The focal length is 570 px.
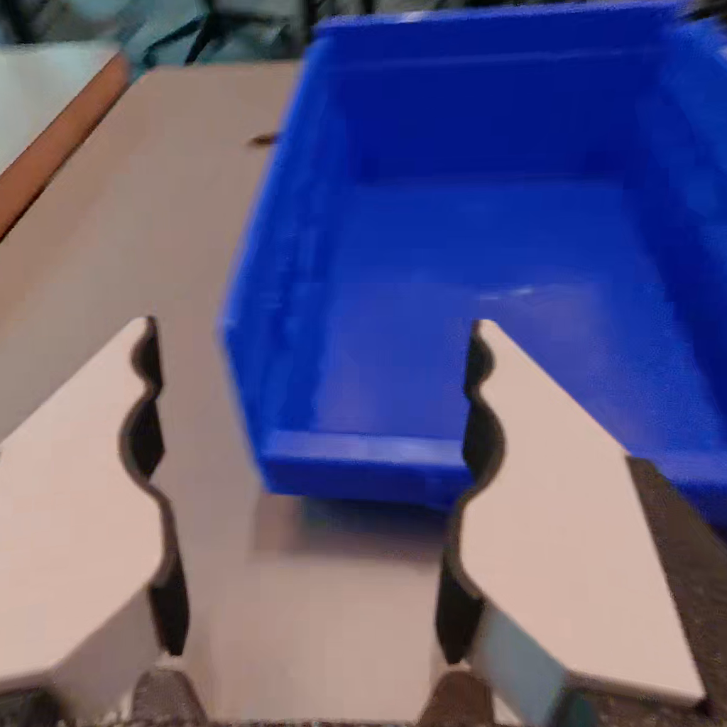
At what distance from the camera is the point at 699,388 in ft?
0.94

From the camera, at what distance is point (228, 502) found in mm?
248

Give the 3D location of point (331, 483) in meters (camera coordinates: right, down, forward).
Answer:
(-0.014, 0.046, 0.213)

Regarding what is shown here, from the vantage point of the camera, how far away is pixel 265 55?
239.4cm

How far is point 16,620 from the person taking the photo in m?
0.06

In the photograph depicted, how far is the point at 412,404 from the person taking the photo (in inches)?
11.21

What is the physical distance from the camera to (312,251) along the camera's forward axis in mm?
300

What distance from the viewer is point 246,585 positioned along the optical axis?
0.22 metres

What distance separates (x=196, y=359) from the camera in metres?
0.31

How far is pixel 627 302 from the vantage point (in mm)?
328

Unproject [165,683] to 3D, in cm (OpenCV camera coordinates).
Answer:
(-2.1, 3.4, 5.7)
